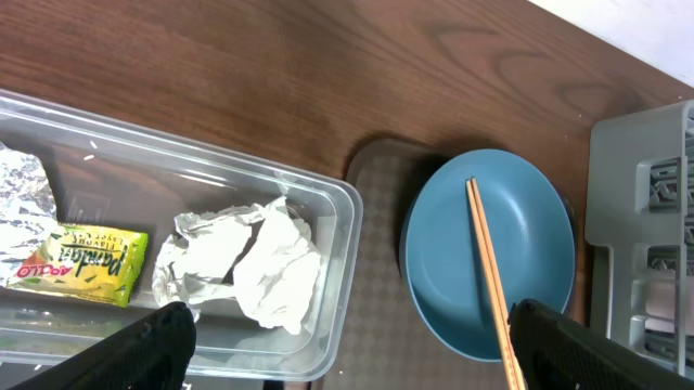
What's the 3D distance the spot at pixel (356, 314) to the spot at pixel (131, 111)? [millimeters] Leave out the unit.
267

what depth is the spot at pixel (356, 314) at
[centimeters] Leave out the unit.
33.6

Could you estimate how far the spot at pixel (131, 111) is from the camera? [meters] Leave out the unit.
0.292

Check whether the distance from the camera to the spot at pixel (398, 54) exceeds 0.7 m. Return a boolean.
False

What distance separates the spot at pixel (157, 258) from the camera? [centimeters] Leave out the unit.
25.8

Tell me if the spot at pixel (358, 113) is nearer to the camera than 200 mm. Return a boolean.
False

